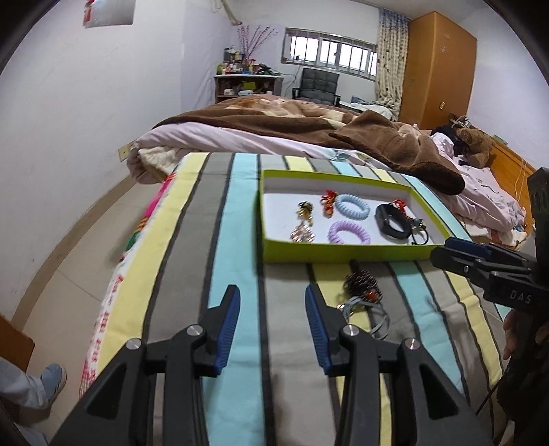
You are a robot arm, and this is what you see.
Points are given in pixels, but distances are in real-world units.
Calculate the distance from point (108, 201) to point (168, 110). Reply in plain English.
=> Measured in 3D, the distance from point (108, 201) to point (168, 110) is 90.4 cm.
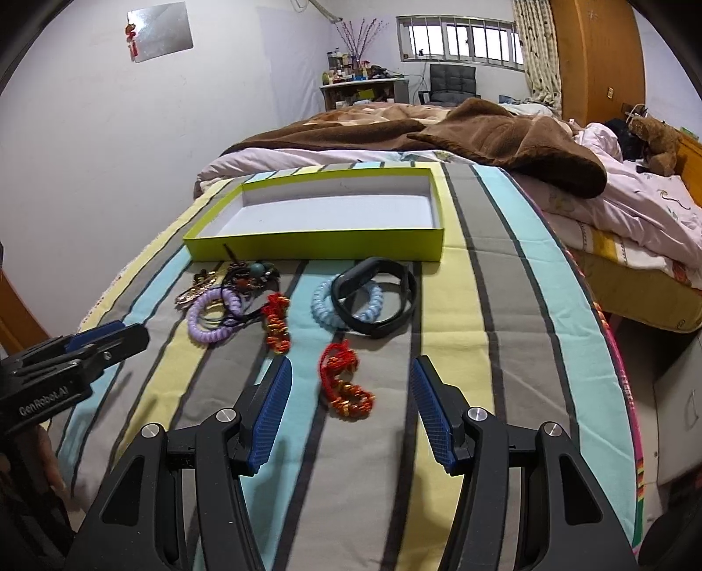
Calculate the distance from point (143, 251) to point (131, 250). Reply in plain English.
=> Measured in 3D, the distance from point (143, 251) to point (131, 250) is 103.2 cm.
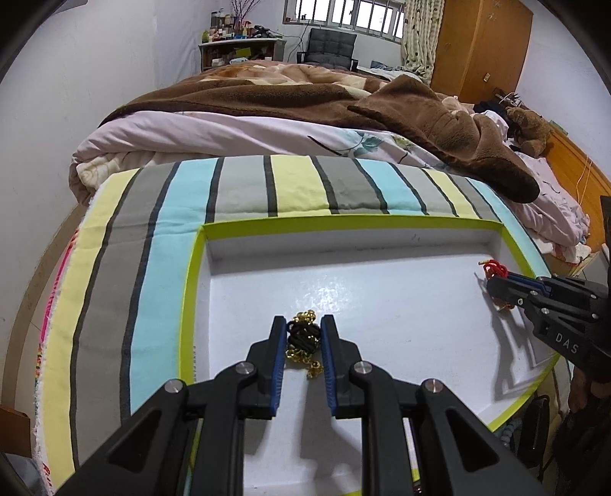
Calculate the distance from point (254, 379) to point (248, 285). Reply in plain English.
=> Measured in 3D, the distance from point (254, 379) to point (248, 285) is 8.1 cm.
